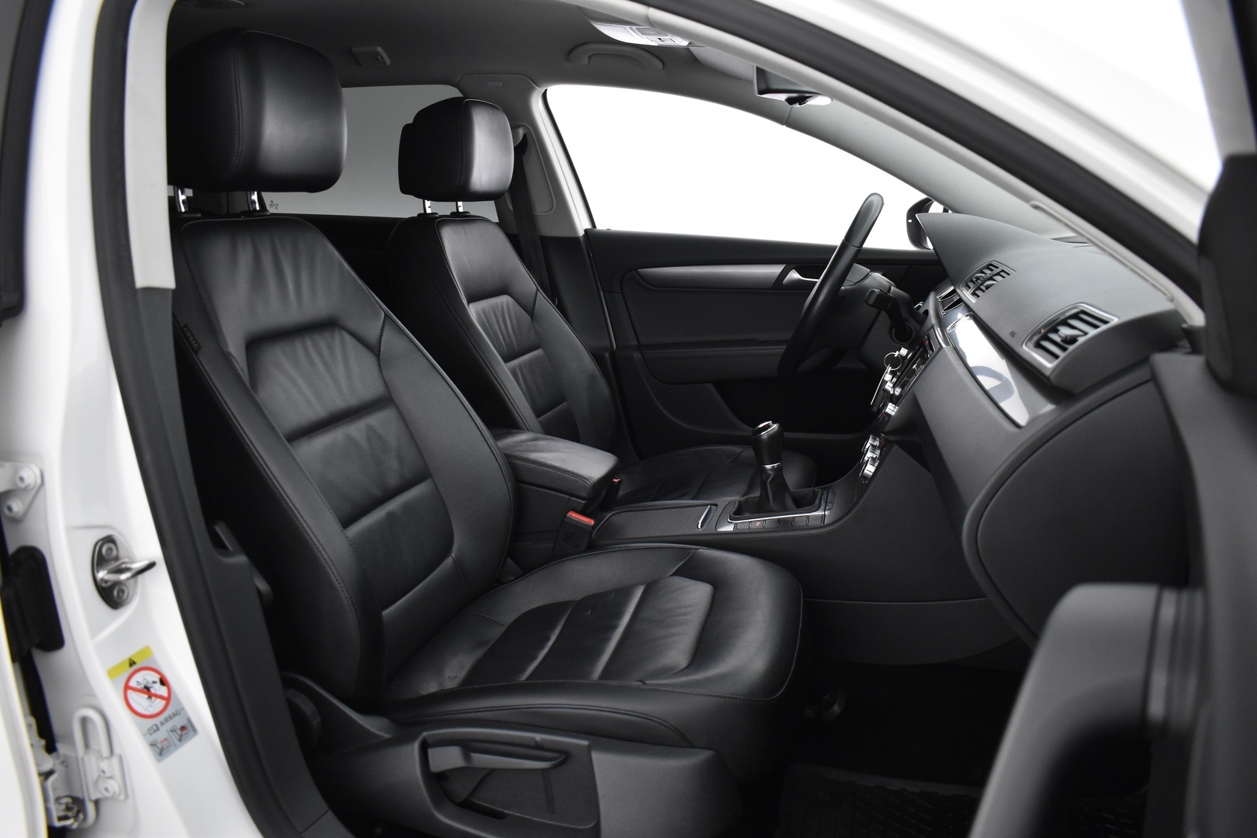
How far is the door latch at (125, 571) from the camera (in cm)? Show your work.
Edge pixels: (151, 559), (114, 609)
Actual span ≈ 6.1 cm
Span in the image = √((151 − 114)² + (609 − 559)²) = 62 px
Focal length ≈ 940 px
Distance = focal length × actual span / span in the image = 940 × 6.1 / 62 = 92.5 cm
